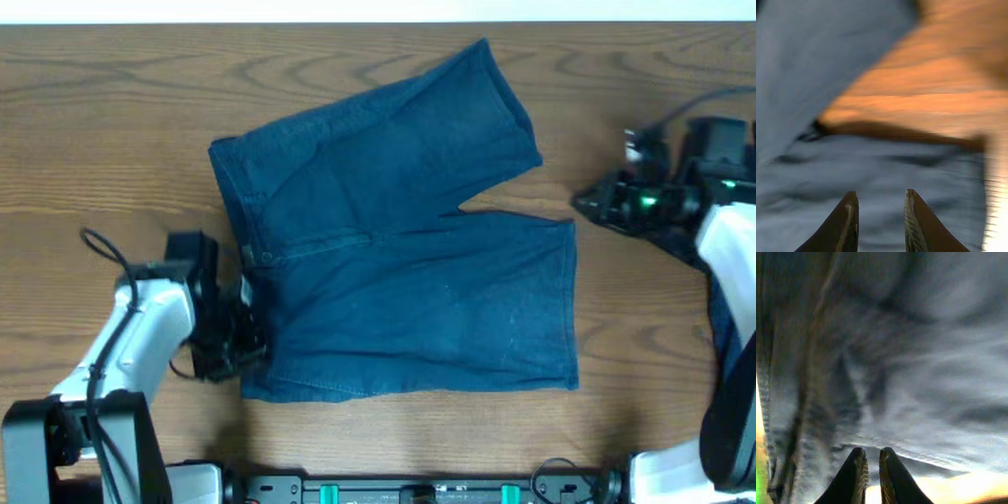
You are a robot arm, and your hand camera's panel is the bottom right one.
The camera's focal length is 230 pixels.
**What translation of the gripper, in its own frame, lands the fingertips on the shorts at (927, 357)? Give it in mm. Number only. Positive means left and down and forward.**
(-25, -36, 24)

